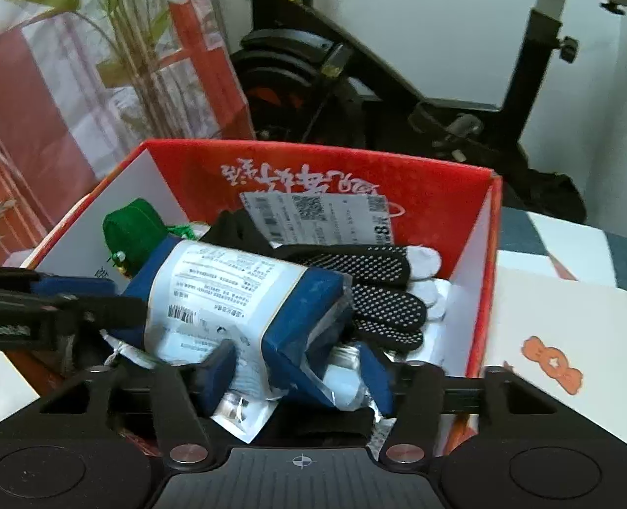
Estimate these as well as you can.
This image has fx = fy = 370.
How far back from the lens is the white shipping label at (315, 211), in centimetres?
28.3 cm
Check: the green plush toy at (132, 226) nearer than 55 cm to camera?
Yep
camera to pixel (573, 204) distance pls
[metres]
0.836 m
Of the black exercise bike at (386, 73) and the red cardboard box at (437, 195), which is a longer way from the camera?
The black exercise bike
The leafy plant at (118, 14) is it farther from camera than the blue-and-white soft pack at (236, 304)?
Yep
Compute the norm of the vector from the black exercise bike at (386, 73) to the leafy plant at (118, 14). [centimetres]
53.9 cm
